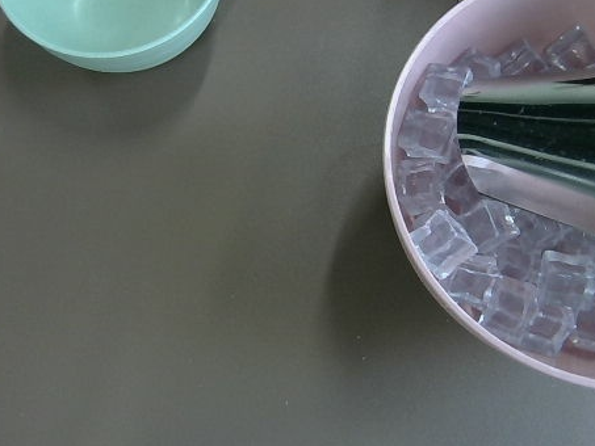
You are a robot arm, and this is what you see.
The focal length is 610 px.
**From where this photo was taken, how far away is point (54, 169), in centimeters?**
Approx. 37.0 centimeters.

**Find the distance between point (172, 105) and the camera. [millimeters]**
Approx. 380 millimeters.

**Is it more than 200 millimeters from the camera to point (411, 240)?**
Yes.

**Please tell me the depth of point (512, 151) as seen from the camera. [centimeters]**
Approx. 29.0 centimeters.

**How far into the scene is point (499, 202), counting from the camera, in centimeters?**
Approx. 29.6 centimeters.

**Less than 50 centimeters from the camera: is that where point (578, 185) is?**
Yes.

